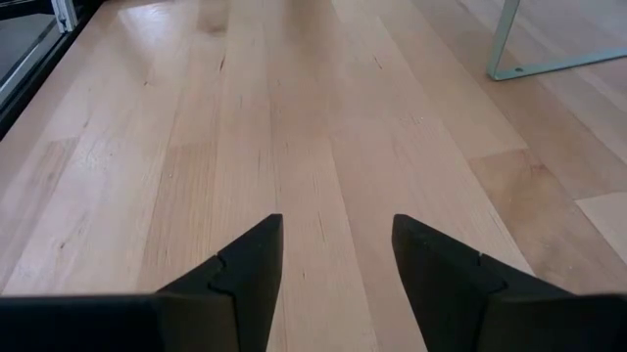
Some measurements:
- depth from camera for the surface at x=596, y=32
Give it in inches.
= 12.0
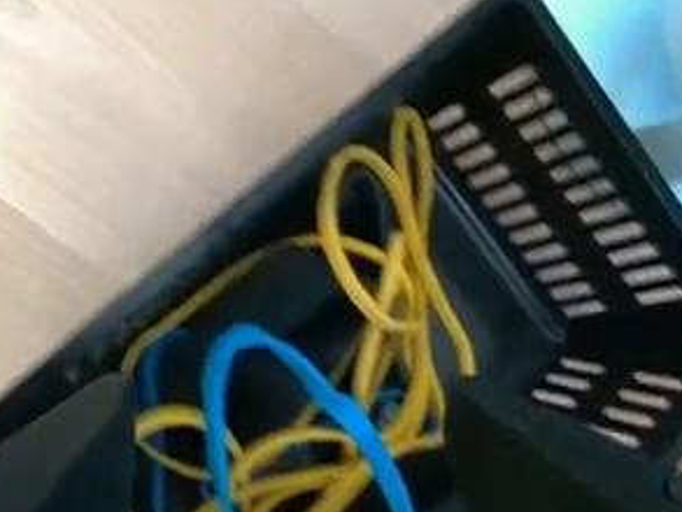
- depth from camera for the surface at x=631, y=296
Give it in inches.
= 8.5
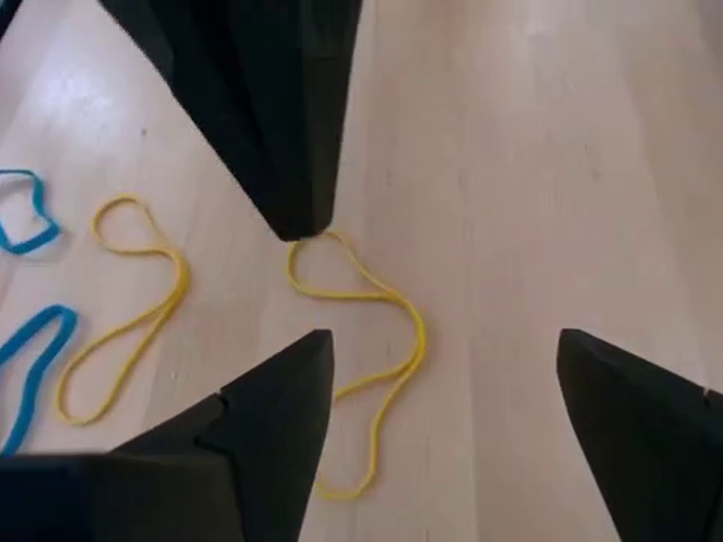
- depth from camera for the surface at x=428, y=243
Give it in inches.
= 9.1
